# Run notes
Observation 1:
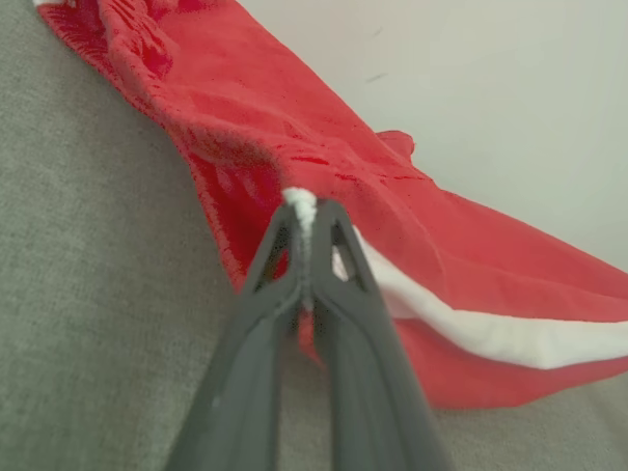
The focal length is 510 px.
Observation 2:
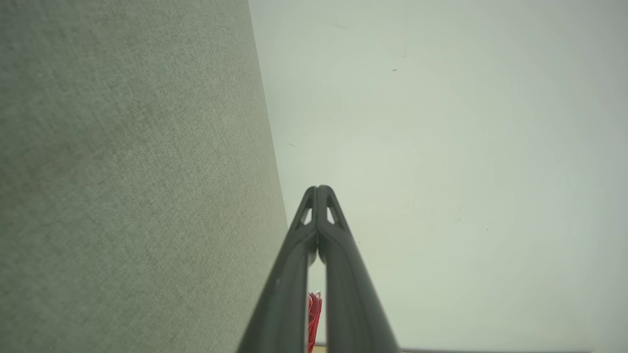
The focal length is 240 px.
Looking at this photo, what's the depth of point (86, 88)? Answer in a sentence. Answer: Measured from the camera, point (86, 88) is 11.9 cm away.
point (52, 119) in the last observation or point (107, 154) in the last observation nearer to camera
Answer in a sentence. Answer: Point (52, 119) in the last observation and point (107, 154) in the last observation differ in depth, and the closer of them is point (52, 119) in the last observation.
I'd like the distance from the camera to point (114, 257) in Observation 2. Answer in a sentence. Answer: The camera sees point (114, 257) in Observation 2 at a depth of 13.8 cm.
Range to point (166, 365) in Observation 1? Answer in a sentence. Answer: The camera sees point (166, 365) in Observation 1 at a depth of 14.3 cm.
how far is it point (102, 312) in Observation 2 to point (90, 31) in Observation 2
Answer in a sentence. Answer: Measured point to point, point (102, 312) in Observation 2 and point (90, 31) in Observation 2 are 15.8 cm apart.
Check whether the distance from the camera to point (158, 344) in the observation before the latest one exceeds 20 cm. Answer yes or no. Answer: No.
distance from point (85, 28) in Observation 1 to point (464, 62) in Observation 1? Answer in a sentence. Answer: Taking depth into account, point (85, 28) in Observation 1 and point (464, 62) in Observation 1 are 40.2 cm apart.
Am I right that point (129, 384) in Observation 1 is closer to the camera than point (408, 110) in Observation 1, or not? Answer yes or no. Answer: Yes.
